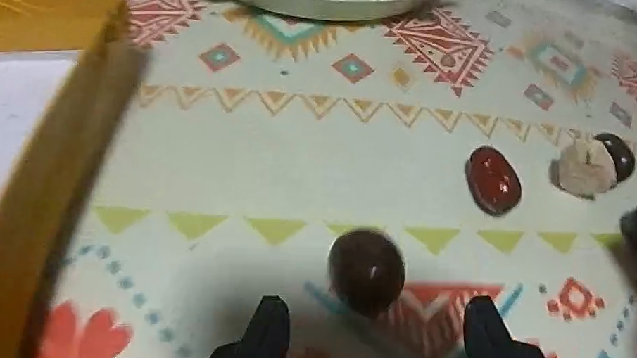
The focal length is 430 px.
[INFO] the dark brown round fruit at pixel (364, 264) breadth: 27 millimeters.
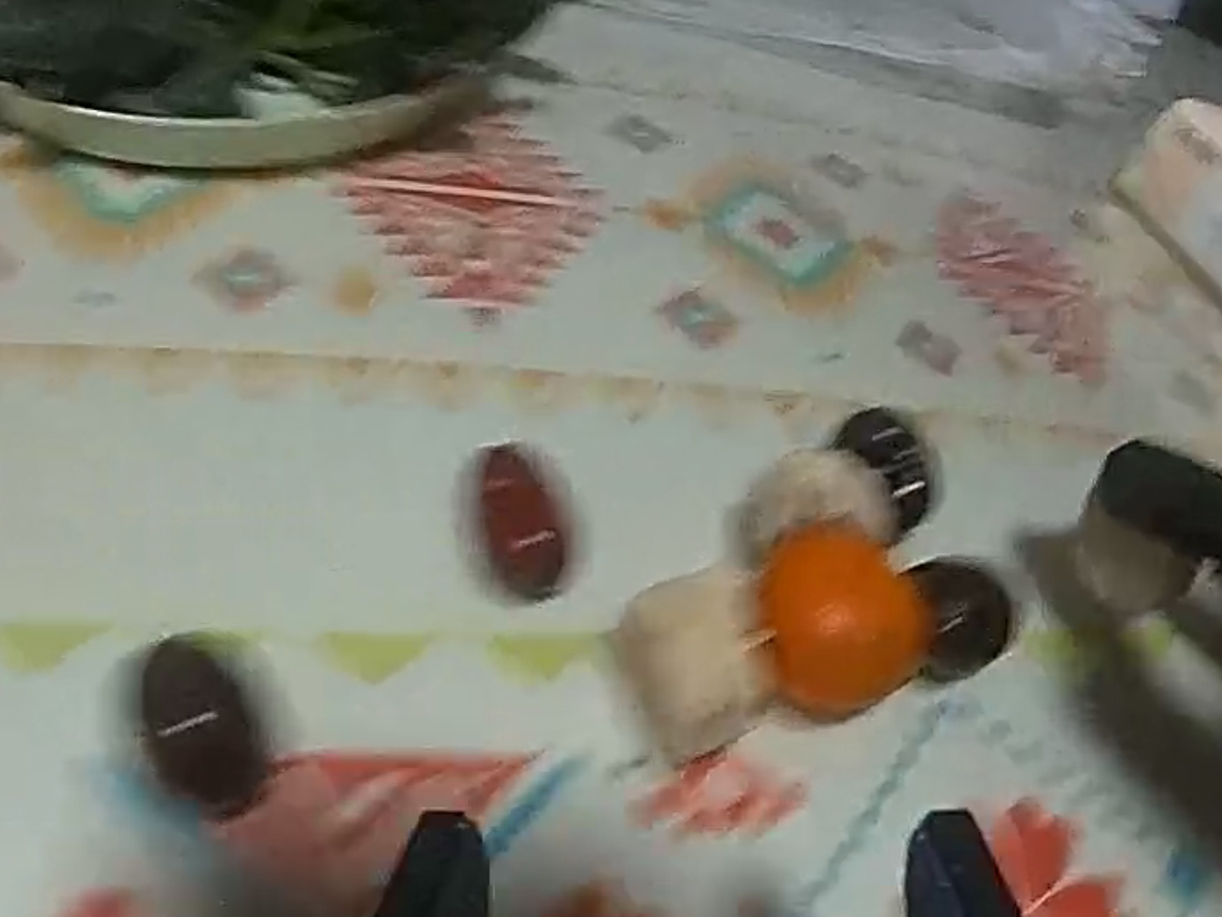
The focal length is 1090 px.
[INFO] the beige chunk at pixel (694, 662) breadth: 24 millimeters.
